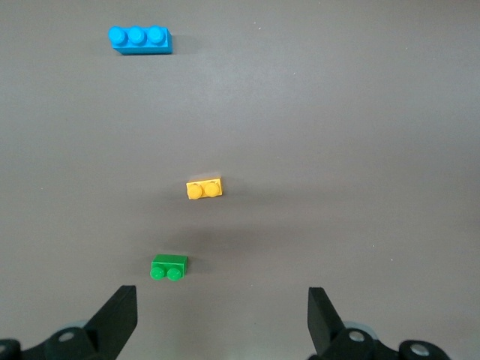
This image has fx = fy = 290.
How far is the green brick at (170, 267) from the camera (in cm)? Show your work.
Actual size ≈ 6.5 cm
Endpoints: (152, 266), (186, 268)
Size in pixels = sqrt((186 - 152)^2 + (268 - 266)^2) = 34 px
Depth = focal length * actual size / size in pixels = 290 * 6.5 / 34 = 55.4 cm
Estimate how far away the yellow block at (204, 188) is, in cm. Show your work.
Actual size ≈ 6.3 cm
Endpoints: (187, 191), (221, 186)
Size in pixels = sqrt((221 - 187)^2 + (191 - 186)^2) = 34 px
Depth = focal length * actual size / size in pixels = 290 * 6.3 / 34 = 53.7 cm
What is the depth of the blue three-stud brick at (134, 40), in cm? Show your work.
Actual size ≈ 9.8 cm
Endpoints: (110, 40), (171, 40)
Size in pixels = 171 - 110 = 61 px
Depth = focal length * actual size / size in pixels = 290 * 9.8 / 61 = 46.6 cm
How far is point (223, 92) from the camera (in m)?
0.542
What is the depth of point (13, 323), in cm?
61.2
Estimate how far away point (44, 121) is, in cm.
54.0
